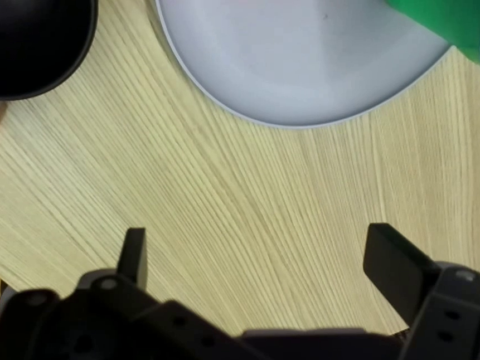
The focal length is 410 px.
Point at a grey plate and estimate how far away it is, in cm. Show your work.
Location: (299, 62)
Endpoints: (180, 63), (435, 63)
Span in pixels = 435 - 180 = 255 px
True span ~ 21.8 cm
Depth = focal length * true span / span in pixels = 410 * 21.8 / 255 = 35.1 cm
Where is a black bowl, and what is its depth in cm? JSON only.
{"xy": [1, 49], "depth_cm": 28.3}
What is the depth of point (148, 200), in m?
0.403
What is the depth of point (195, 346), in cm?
8.2
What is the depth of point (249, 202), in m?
0.423
